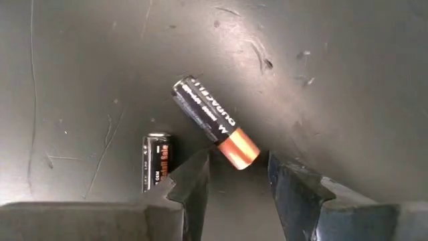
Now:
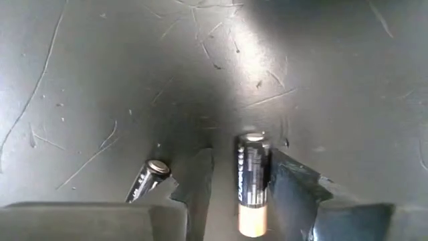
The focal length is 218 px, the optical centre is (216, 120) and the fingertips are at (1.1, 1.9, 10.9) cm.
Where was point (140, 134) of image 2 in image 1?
[133, 117]
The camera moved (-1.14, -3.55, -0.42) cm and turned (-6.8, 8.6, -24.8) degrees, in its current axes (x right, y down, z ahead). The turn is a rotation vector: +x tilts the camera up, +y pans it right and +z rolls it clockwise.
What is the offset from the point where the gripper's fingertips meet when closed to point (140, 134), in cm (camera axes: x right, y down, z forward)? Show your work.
In image 1: (133, 117)
Lens distortion: small
Without the rotation = (133, 117) rotated by (6.8, -8.6, 24.8) degrees = (108, 45)
Shift in y = 45 - 134 = -89 px
Pixels from centre = 45 - 120 = -75 px
Depth = (focal length * move down - pixels from centre * move ahead) / shift = (218 * (-3.55) - (-75) * (-0.42)) / (-89) = (-773.9 - 31.5) / (-89) = -805.4 / (-89) = 9.0 cm
Right of the camera = (x - centre x) * depth / focal length = (140 - 216) * 9.0 / 218 = -3.1 cm
Down from the camera = (y - centre y) * depth / focal length = (134 - 120) * 9.0 / 218 = 0.6 cm
From the fingertips = (right, down, depth) - fingertips = (-3.1, 0.6, 9.0) - (1.1, 1.9, 10.9) = (-4.2, -1.3, -1.9) cm
Between the fingers? no
